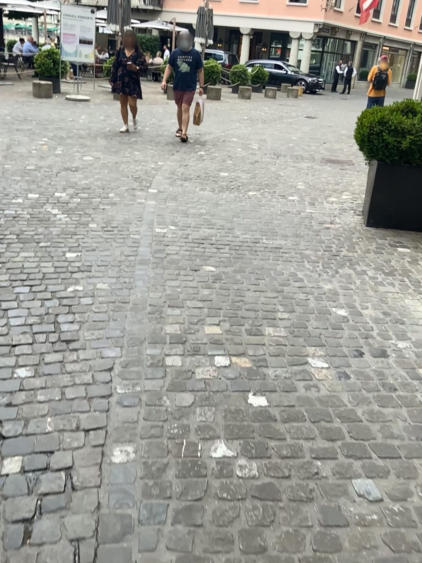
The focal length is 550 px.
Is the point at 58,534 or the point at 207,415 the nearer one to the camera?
the point at 58,534

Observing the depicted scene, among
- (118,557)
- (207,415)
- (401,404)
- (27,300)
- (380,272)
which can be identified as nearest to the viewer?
(118,557)

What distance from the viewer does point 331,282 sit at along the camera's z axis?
12.0ft

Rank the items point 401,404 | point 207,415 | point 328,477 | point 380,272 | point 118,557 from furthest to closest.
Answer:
point 380,272, point 401,404, point 207,415, point 328,477, point 118,557

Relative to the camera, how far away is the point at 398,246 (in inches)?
179

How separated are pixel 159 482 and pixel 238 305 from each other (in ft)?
5.02

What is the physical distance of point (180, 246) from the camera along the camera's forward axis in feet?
13.6

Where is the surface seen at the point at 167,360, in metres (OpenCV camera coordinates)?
(-0.20, 0.37, 2.57)

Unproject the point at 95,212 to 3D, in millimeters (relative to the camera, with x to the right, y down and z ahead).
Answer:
(-995, -594, 4778)

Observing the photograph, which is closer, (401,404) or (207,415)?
(207,415)

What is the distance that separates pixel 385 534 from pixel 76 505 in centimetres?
93

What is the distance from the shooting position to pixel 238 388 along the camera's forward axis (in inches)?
93.3

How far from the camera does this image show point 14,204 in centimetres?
477

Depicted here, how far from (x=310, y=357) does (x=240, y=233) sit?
205cm

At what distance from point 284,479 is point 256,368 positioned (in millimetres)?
752

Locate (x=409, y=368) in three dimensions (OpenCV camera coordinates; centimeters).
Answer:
(95, 42, 263)

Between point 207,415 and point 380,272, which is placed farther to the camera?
point 380,272

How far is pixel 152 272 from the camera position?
361 cm

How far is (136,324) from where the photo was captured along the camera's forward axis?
291 centimetres

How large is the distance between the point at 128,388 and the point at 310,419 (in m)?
0.76

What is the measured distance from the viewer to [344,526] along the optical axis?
1.67 meters

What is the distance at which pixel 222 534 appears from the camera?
1.61 metres

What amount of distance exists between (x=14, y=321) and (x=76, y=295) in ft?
1.42
